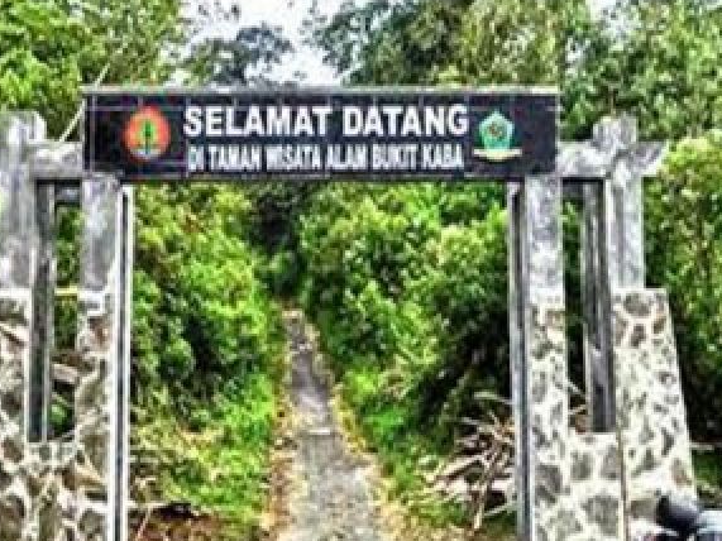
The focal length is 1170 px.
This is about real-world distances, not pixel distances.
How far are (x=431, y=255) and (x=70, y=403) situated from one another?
7955mm

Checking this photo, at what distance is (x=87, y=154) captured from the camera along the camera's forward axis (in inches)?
331

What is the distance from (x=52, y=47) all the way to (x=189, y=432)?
497 cm

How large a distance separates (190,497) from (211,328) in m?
4.03

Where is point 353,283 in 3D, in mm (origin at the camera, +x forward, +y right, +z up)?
(19815, -124, -230)

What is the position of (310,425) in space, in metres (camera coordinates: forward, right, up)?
(17.67, -0.76, -2.35)

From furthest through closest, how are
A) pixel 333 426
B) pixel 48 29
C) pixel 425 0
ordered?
1. pixel 425 0
2. pixel 333 426
3. pixel 48 29

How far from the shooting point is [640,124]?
1597 centimetres

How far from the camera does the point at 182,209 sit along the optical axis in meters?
15.7

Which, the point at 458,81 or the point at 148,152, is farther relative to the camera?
the point at 458,81

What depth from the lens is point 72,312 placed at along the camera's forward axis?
12.2m

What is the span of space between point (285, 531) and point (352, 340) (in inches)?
318

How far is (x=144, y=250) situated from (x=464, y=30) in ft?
28.7

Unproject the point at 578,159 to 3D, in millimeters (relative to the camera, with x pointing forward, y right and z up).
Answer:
(8653, 1608, 815)

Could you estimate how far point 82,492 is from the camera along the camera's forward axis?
8.04 metres

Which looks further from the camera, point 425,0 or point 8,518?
point 425,0

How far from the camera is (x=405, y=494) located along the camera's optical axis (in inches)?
502

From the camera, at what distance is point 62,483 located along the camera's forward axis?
805 cm

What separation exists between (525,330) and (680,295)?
3699mm

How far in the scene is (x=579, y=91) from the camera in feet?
55.5

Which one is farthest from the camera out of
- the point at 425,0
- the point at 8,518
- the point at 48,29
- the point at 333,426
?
the point at 425,0

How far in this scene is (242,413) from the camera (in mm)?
15573

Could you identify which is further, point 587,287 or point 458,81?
point 458,81
